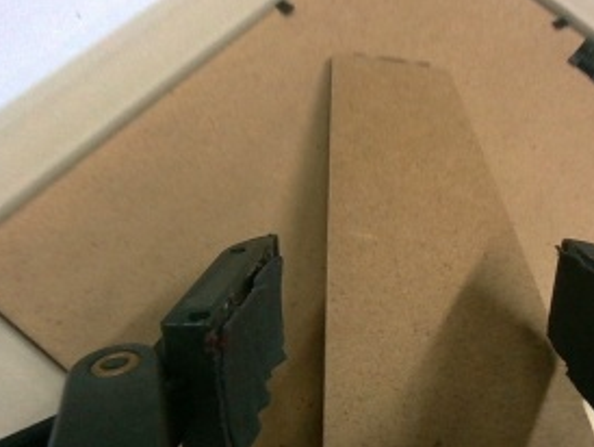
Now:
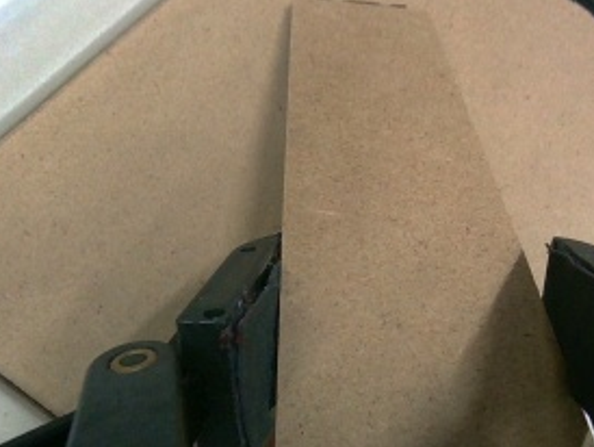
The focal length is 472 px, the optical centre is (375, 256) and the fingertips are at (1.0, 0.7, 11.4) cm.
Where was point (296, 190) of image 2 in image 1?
[339, 216]
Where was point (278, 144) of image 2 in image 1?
[316, 177]
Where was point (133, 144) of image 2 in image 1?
[190, 171]
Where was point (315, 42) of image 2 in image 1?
[353, 91]
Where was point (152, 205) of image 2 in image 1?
[204, 225]
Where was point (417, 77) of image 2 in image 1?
[440, 125]
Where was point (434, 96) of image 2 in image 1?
[455, 142]
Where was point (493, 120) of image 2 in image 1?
[503, 165]
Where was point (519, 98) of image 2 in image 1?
[526, 147]
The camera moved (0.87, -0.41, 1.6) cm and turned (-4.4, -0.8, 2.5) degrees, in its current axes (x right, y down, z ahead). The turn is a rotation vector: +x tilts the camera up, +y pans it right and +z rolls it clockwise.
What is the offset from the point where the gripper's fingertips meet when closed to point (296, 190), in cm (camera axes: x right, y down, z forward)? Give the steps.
In image 1: (339, 216)
Lens distortion: small
With the camera's turn undone = (339, 216) rotated by (4.4, 0.8, -2.5) degrees = (343, 181)
Parallax in x = 343 − 296 = 47 px
Pixels from centre = 343 − 375 = -32 px
Depth = (focal length × move right − pixels from centre × move ahead) / parallax = (472 × 0.87 − (-32) × 1.6) / 47 = (410.64 − (-51.2)) / 47 = 461.84 / 47 = 9.8 cm
Right of the camera = (x − centre x) × depth / focal length = (296 − 375) × 9.8 / 472 = -1.6 cm
Down from the camera = (y − centre y) × depth / focal length = (190 − 256) × 9.8 / 472 = -1.4 cm
From the fingertips = (right, down, depth) − fingertips = (-1.6, -1.4, 9.8) − (1.0, 0.7, 11.4) = (-2.6, -2.1, -1.6) cm
If I closed now, would that point be between the fingertips? no
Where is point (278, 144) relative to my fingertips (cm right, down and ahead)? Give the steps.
In image 1: (316, 177)
Lens distortion: small
With the camera's turn undone = (316, 177) rotated by (4.4, 0.8, -2.5) degrees = (318, 142)
Parallax in x = 318 − 278 = 40 px
Pixels from centre = 318 − 375 = -57 px
Depth = (focal length × move right − pixels from centre × move ahead) / parallax = (472 × 0.87 − (-57) × 1.6) / 40 = (410.64 − (-91.2)) / 40 = 501.84 / 40 = 12.5 cm
Right of the camera = (x − centre x) × depth / focal length = (278 − 375) × 12.5 / 472 = -2.6 cm
Down from the camera = (y − centre y) × depth / focal length = (144 − 256) × 12.5 / 472 = -3.0 cm
From the fingertips = (right, down, depth) − fingertips = (-2.6, -3.0, 12.5) − (1.0, 0.7, 11.4) = (-3.6, -3.7, 1.1) cm
If I closed now, would that point be between the fingertips? no
